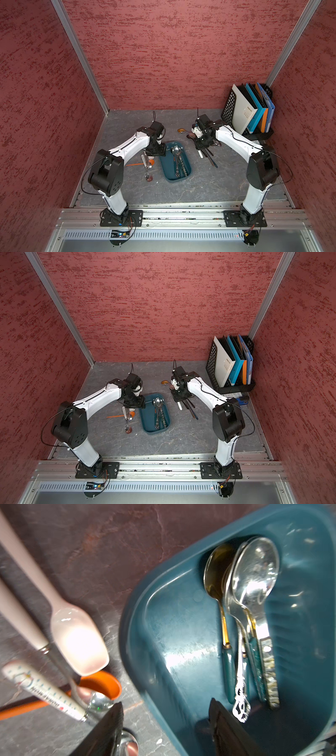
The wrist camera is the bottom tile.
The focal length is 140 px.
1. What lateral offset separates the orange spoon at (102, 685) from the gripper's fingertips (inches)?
2.6 in left
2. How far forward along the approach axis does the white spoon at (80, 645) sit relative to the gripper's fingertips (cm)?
approx. 4.7 cm
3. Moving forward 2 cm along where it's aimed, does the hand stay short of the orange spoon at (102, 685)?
yep
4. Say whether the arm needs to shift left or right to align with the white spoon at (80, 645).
left
